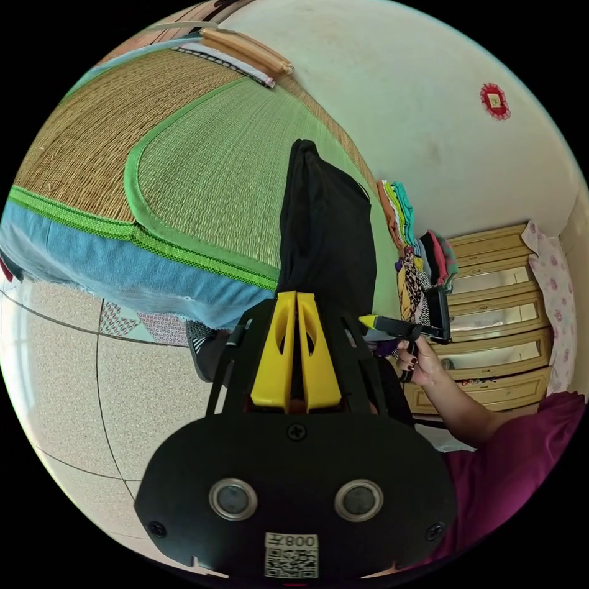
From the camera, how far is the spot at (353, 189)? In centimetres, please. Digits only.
48.1
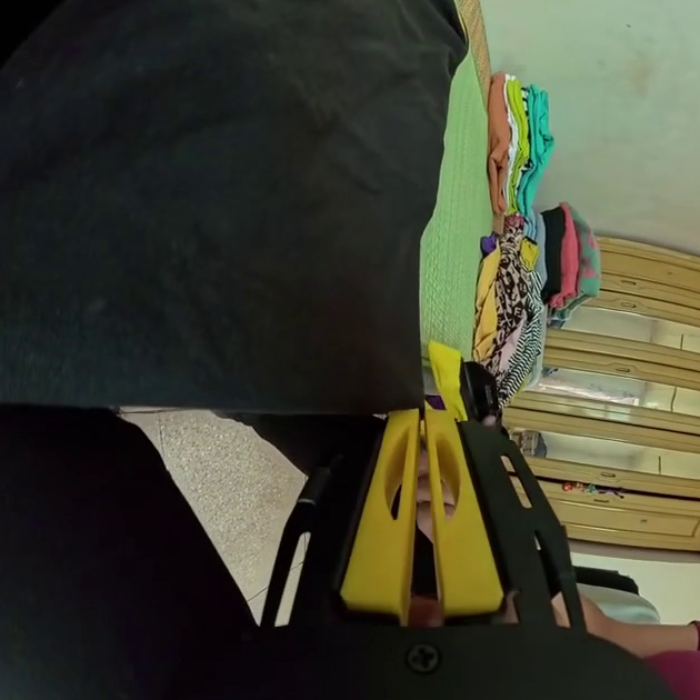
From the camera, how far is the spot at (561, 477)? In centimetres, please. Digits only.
149.6
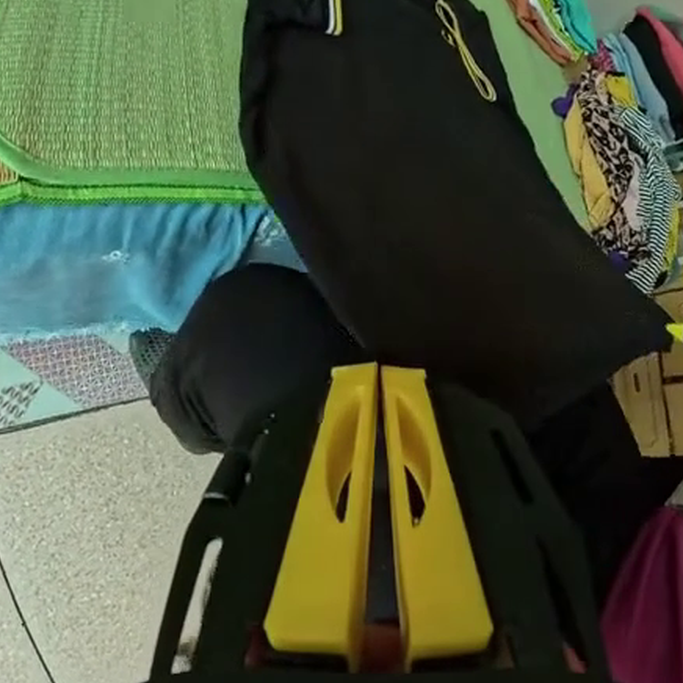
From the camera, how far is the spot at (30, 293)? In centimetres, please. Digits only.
38.6
